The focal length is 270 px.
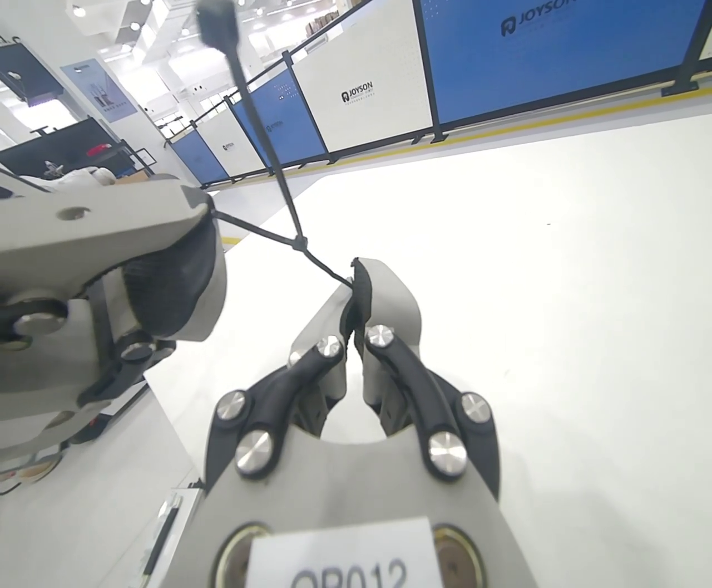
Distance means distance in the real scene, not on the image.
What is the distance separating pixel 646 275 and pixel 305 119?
11.290ft

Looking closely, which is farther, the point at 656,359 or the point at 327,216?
the point at 327,216

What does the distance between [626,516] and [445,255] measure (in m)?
0.23

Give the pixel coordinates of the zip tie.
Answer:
[267, 140]

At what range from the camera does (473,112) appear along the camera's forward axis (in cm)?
210.2

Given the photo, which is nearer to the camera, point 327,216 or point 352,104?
point 327,216

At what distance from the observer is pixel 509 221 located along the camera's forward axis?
0.972ft

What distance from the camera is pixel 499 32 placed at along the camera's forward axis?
1.69 meters

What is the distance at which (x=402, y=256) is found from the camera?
12.78 inches

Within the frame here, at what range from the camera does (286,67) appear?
2.58m

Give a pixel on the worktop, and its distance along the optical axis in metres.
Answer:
(556, 278), 0.224 metres

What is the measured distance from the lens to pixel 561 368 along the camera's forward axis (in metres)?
0.17

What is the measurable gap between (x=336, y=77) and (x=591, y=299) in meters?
3.01

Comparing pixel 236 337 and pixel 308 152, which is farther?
pixel 308 152

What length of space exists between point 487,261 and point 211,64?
689.2cm

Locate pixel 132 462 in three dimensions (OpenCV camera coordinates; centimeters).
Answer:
(-101.0, 80.5, 107.9)

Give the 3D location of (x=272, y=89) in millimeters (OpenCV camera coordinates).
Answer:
(-1014, -2177, 2842)

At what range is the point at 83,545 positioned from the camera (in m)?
0.91

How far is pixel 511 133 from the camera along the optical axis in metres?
1.84
